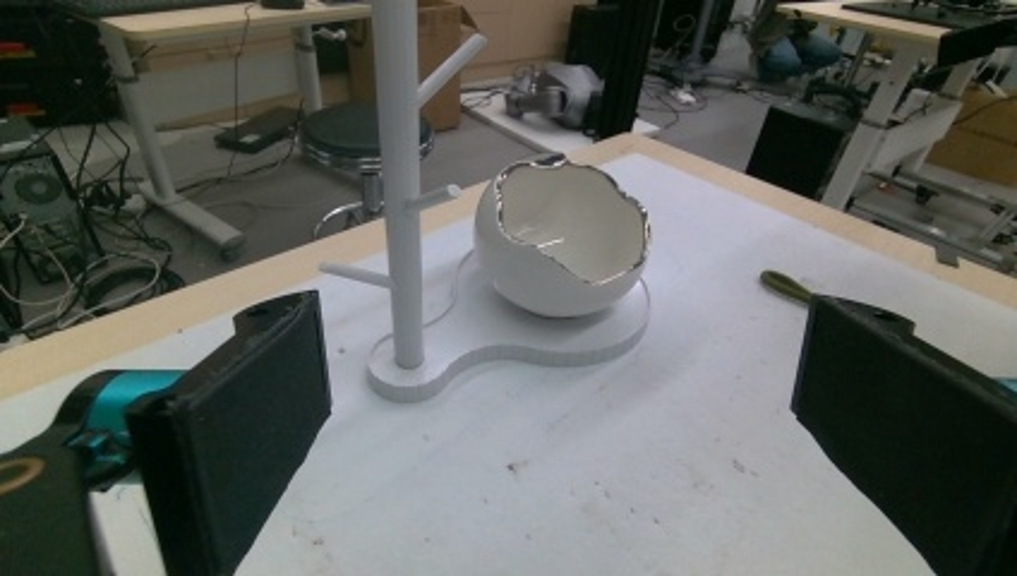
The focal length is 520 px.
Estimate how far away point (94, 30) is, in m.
2.11
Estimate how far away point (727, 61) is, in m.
3.84
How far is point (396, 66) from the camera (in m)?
0.24
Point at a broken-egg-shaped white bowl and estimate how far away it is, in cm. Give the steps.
Position in the image: (560, 224)
Endpoints: (476, 236), (648, 236)
Size in the image = 648 - 476 = 172 px
True size ~ 13.4 cm
Depth = focal length * true size / size in the image = 520 * 13.4 / 172 = 40.5 cm
